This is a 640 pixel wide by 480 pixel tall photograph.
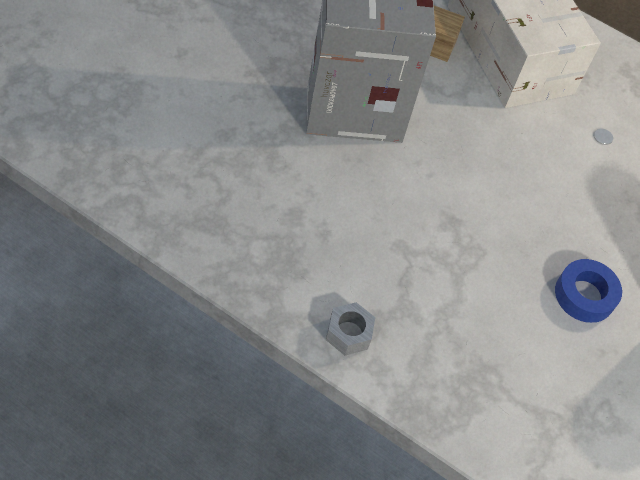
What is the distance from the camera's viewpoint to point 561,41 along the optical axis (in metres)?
0.99

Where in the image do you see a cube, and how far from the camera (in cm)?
(445,32), 103.4 cm

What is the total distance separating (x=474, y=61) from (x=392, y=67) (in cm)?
20.3

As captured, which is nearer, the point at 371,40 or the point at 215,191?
the point at 371,40

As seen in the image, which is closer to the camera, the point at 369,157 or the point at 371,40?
the point at 371,40

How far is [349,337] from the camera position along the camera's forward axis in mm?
841

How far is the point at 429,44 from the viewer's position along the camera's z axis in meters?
0.87

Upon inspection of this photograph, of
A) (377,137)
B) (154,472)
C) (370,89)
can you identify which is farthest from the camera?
(154,472)

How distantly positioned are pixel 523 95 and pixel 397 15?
21.9 cm

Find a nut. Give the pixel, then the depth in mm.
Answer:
(356, 318), 863 mm

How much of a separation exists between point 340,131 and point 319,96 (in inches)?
2.24

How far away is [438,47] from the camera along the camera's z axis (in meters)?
1.05

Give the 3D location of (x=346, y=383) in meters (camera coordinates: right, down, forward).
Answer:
(0.023, 0.125, 0.839)

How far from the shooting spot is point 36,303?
165.2cm

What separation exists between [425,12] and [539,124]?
0.22m

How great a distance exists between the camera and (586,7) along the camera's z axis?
223.1 cm

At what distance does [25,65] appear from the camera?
0.99 m

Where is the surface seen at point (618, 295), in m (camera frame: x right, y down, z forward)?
(0.279, 0.052, 0.901)

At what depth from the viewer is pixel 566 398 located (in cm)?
85.8
